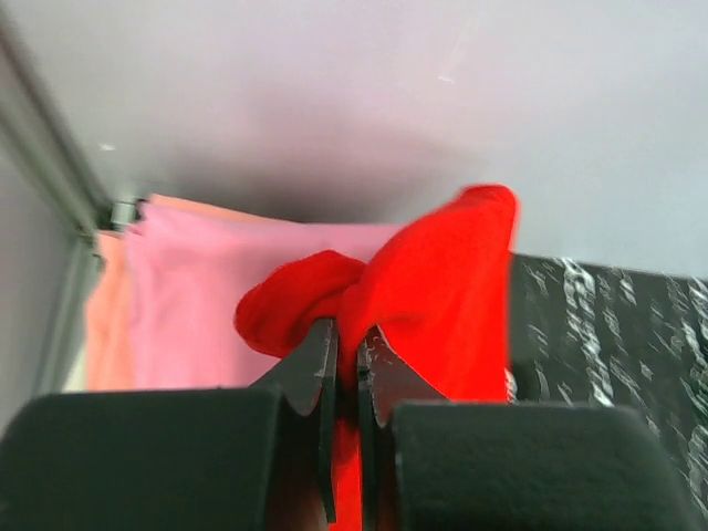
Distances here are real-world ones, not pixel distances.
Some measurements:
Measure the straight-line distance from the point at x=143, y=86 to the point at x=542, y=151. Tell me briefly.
My estimate is 267 mm.
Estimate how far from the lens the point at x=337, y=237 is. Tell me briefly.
Looks like 317 mm.
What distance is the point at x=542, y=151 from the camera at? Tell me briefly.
I'd estimate 310 mm.
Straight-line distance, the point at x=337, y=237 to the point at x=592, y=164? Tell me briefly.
My estimate is 203 mm.
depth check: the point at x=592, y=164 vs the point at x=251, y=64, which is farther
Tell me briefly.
The point at x=592, y=164 is more distant.
